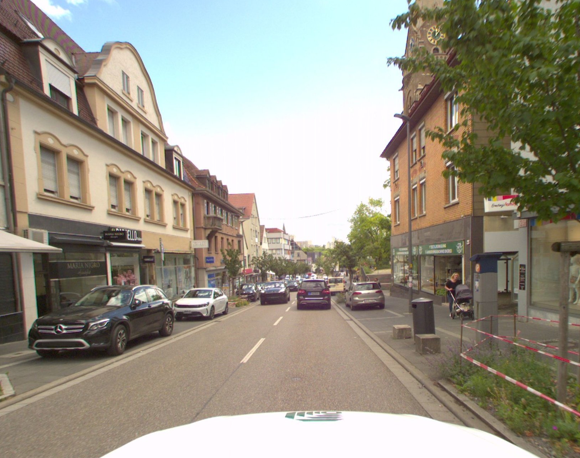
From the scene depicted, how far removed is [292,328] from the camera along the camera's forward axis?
11535mm

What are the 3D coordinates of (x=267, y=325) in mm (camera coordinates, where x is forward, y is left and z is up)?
(12666, 810, -3582)

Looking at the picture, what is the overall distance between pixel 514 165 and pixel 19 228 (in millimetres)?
13470

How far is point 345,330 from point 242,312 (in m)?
10.0

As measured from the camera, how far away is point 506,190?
11.8 feet

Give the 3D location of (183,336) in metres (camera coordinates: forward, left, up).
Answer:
(11.03, 3.43, -3.46)

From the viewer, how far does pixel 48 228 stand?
1280 cm

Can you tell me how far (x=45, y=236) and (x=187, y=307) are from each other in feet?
18.5

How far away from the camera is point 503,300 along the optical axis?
13.1 m

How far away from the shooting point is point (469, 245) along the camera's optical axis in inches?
537

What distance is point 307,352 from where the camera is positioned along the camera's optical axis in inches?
285

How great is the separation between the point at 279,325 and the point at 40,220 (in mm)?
8946

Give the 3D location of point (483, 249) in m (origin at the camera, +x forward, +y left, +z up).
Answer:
(13.42, -7.70, -0.81)

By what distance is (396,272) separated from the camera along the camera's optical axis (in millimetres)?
26302

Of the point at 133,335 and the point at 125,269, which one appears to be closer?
the point at 133,335

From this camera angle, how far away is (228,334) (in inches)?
423

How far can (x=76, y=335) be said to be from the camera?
24.9 ft

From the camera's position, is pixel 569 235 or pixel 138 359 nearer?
pixel 138 359

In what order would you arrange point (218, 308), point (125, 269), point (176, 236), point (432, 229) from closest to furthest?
point (218, 308) < point (432, 229) < point (125, 269) < point (176, 236)

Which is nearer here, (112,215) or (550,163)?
(550,163)

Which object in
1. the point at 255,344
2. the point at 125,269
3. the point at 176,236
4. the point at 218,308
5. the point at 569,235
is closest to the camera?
the point at 255,344

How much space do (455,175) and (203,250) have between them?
28176mm

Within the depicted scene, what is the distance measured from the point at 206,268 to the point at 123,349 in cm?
2221
